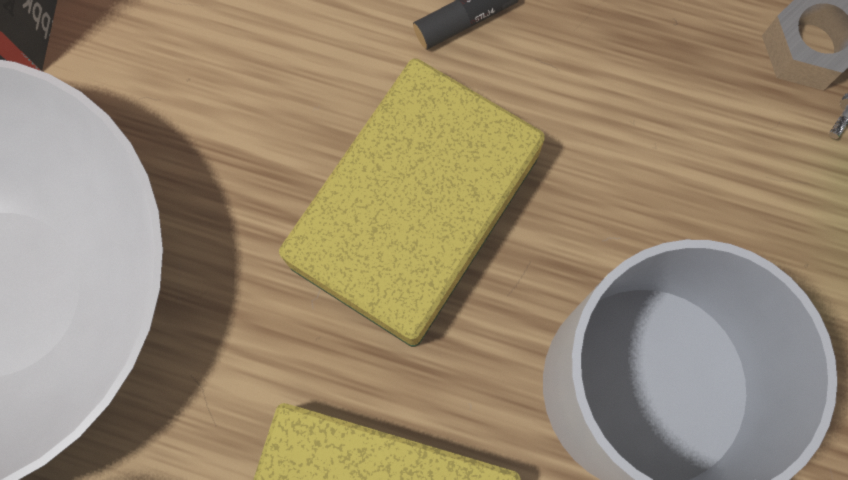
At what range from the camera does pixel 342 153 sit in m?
0.41

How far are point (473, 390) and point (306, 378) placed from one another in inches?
2.88

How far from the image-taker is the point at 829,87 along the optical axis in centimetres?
42.0

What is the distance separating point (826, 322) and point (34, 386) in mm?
346

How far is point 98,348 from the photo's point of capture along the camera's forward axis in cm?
38.3

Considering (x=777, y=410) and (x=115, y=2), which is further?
(x=115, y=2)

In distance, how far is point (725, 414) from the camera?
15.00 inches

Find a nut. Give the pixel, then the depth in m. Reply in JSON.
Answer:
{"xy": [799, 56], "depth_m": 0.401}

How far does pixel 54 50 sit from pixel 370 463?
0.818 feet

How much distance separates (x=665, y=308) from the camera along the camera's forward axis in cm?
39.2

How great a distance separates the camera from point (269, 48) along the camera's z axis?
42.8 cm

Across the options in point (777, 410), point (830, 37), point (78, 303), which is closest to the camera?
point (777, 410)

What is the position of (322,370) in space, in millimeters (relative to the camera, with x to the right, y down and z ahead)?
(-44, 57, 392)

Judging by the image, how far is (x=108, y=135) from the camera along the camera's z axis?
36.6 cm

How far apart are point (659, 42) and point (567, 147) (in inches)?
2.74

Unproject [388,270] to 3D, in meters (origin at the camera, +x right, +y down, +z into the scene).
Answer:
(-0.015, 0.013, 0.370)

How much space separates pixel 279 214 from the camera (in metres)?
0.41

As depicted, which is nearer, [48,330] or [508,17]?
[48,330]
